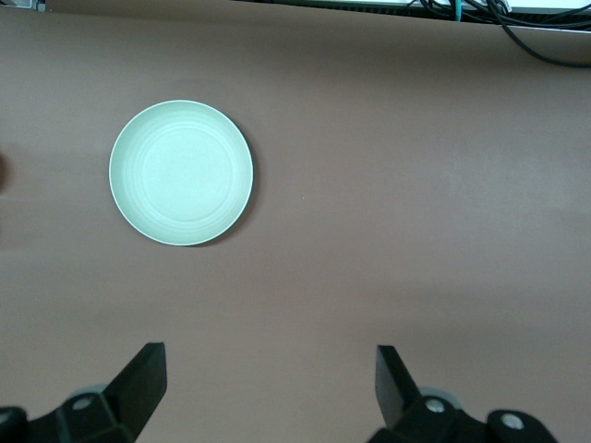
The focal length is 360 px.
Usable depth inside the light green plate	17 mm
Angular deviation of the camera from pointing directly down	1°
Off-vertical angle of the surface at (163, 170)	88°
